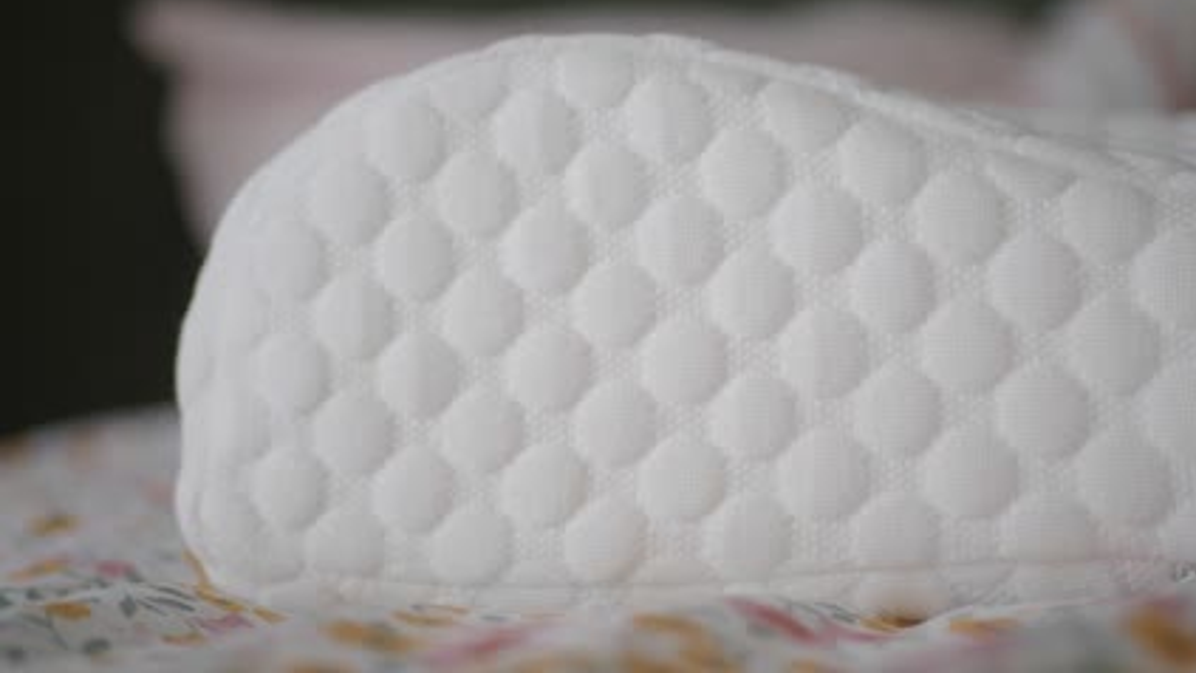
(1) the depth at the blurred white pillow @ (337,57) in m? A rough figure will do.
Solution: Roughly 1.3 meters.
